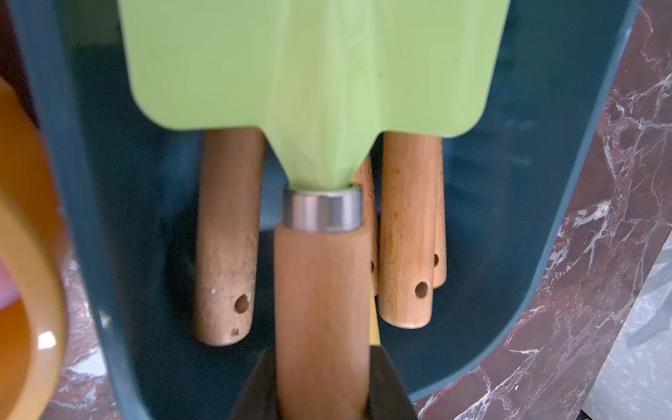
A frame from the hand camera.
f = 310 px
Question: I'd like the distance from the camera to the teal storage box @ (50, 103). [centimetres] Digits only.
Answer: 5.0

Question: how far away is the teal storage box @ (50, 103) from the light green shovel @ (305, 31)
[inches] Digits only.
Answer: 1.8

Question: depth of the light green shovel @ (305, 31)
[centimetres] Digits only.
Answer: 5.7

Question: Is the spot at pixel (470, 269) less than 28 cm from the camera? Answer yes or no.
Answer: Yes

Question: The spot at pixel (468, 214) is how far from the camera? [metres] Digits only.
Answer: 0.169

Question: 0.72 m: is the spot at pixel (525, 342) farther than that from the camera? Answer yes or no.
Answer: No

